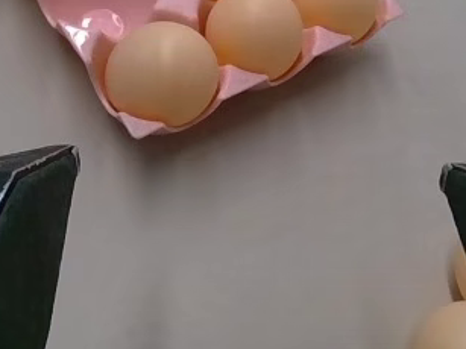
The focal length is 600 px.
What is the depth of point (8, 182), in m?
0.073
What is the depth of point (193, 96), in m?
0.208
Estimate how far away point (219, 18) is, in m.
0.225
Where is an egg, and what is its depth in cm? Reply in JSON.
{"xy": [163, 69], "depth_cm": 20.3}
